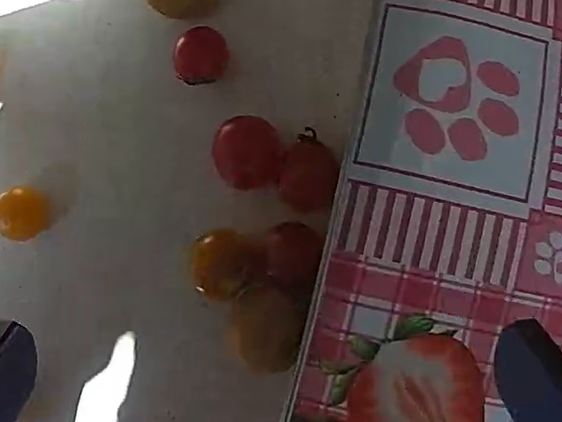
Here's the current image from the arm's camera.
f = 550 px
Width-wise, the red cherry tomato @ 309,170 comes in at 1.8 centimetres.
The actual distance between the red cherry tomato @ 309,170 and the dark red tomato @ 244,146 is close to 2.2 centimetres.
A gripper closing on the dark red tomato @ 244,146 needs an opening of about 2.3 centimetres.
